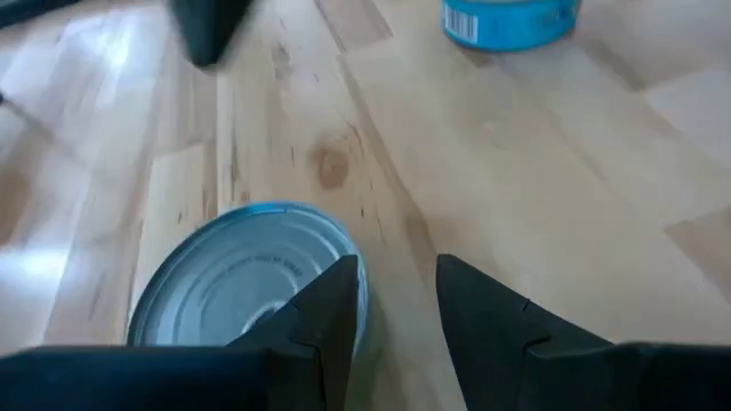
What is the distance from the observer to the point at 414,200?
0.566ft

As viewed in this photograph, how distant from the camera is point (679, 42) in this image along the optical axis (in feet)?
0.64

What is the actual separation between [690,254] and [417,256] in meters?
0.10

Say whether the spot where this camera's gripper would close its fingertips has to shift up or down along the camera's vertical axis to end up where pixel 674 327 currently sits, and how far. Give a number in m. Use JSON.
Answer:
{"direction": "down", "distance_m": 0.020}

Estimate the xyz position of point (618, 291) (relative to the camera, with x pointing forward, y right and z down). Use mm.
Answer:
(131, 90, 30)

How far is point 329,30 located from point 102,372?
28.6cm

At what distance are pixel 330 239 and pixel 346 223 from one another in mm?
29

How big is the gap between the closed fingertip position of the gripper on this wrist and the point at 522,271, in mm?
60

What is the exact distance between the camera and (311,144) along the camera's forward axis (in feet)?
0.69

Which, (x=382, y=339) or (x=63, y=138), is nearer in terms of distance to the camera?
(x=382, y=339)

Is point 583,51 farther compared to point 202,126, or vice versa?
point 202,126

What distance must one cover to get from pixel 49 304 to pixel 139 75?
199mm

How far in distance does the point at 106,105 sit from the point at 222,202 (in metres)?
0.17

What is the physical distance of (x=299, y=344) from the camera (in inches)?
2.25

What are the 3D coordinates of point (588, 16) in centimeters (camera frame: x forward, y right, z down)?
(22.2, 13.4, -11.7)

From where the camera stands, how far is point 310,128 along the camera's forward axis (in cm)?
21.7

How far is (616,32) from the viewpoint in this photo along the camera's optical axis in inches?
8.22

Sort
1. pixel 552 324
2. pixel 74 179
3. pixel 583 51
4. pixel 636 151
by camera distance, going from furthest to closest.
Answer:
pixel 74 179 → pixel 583 51 → pixel 636 151 → pixel 552 324

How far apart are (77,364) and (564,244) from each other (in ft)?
0.50

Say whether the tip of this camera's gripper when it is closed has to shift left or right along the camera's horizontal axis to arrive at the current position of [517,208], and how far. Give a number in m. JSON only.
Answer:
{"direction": "right", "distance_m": 0.054}

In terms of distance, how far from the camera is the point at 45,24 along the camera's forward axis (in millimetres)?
419

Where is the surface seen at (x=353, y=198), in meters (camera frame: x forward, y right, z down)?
(0.181, -0.007, -0.005)

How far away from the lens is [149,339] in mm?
131

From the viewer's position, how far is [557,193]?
15.8cm

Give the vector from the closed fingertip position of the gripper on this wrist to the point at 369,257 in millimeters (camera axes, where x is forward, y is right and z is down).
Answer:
(51, -9, 2)

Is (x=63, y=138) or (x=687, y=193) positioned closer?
(x=687, y=193)

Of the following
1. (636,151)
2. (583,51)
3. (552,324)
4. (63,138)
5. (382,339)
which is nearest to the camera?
(552,324)
